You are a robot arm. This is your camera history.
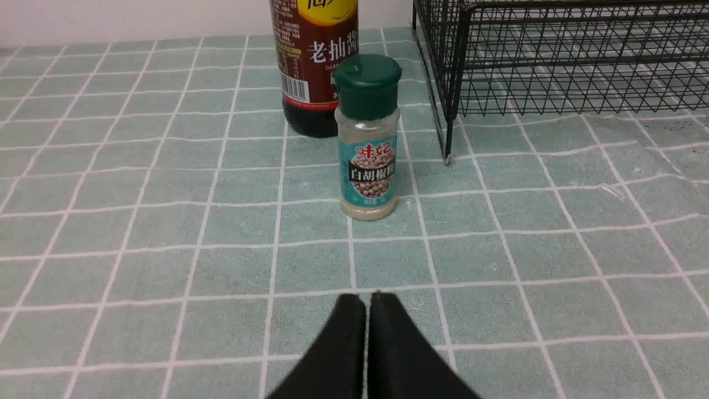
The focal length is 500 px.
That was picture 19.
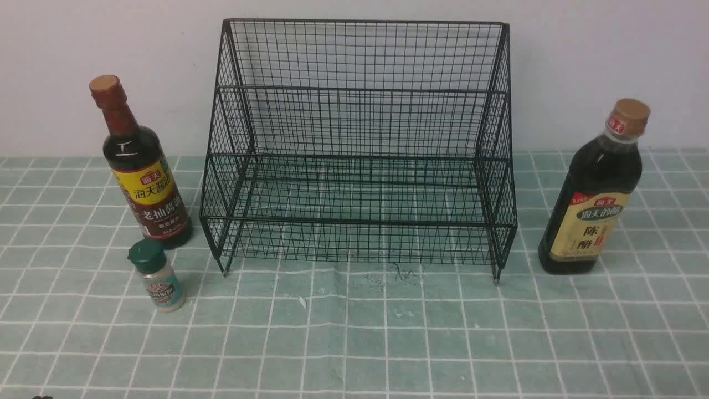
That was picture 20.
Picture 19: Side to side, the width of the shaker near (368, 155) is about 3.4 cm.
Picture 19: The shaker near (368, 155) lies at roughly 29.1 cm from the camera.
